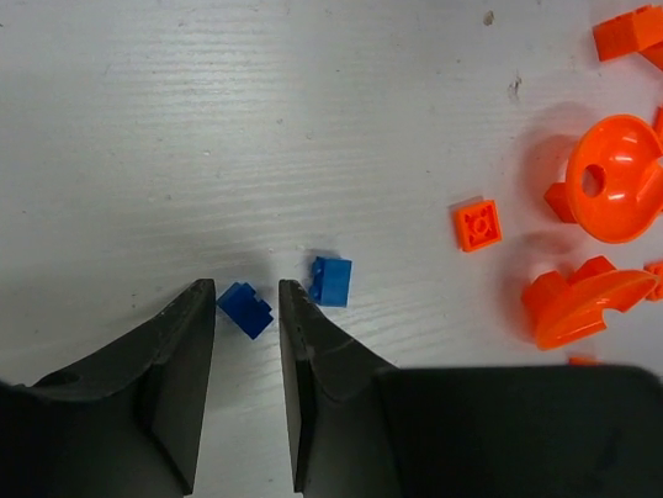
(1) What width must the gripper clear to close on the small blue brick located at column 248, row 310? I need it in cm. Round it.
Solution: Looks like 1 cm.
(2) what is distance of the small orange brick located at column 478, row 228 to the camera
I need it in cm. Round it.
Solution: The camera is 18 cm from the small orange brick located at column 478, row 228.
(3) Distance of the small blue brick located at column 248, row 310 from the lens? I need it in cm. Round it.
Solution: 15 cm.
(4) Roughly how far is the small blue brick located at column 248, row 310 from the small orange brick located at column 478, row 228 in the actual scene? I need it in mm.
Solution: About 93 mm.
